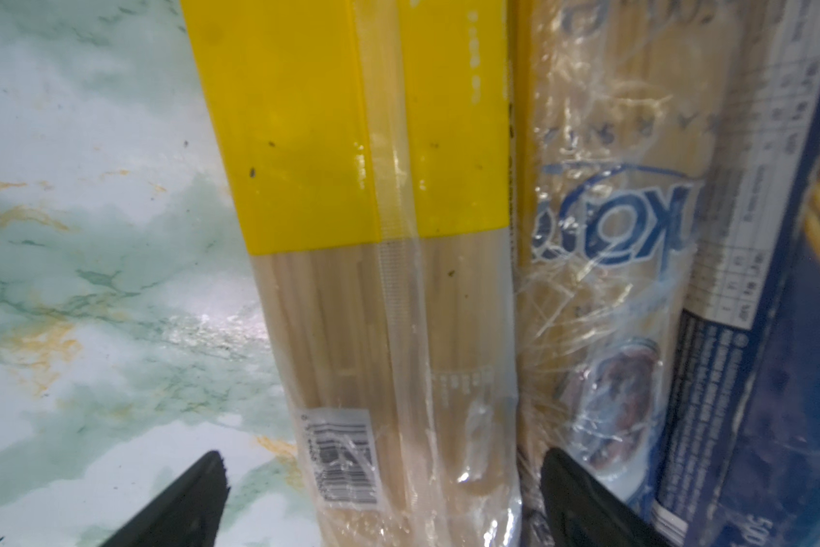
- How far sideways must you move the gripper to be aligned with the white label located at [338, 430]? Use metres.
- The side offset from the fingertips to the white label located at [338, 430] works out to 0.011 meters left.
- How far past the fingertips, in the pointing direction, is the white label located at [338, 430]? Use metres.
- The fingertips would come level with the white label located at [338, 430] after a forward move of 0.007 meters.
